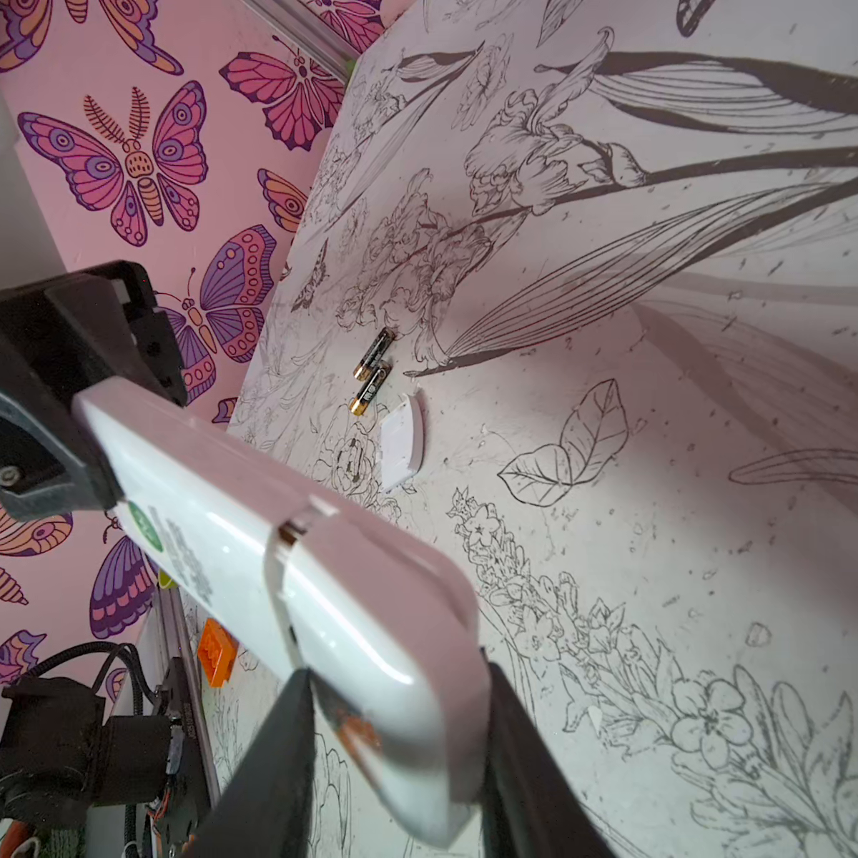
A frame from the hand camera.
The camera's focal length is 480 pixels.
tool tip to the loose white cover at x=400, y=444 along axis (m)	0.200
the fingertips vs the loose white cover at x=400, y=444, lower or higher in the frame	lower
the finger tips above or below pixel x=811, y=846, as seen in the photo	above
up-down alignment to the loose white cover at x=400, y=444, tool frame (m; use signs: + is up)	-0.061
